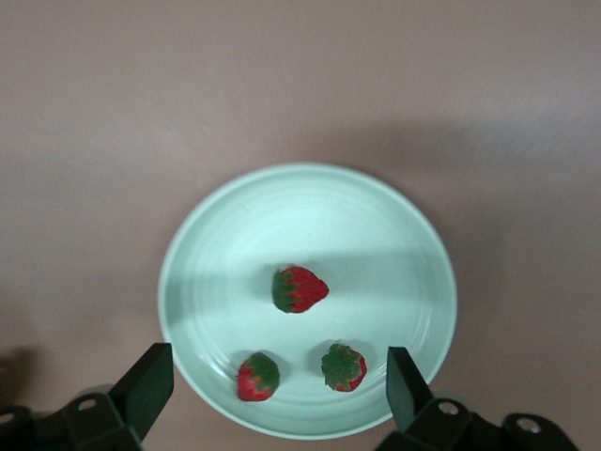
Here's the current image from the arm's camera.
| distance camera to the point at 218,315 | 265 mm |
| the point at 228,284 / the point at 218,315 distance | 25 mm |
| camera-to-point at 12,288 distance | 276 mm |
| the point at 527,294 distance from lens | 262 mm |
| the point at 583,257 distance from viewpoint | 254 mm |
| the point at 228,284 distance to camera | 261 mm |
| point-to-point distance the point at 12,288–the point at 583,257 | 422 mm |
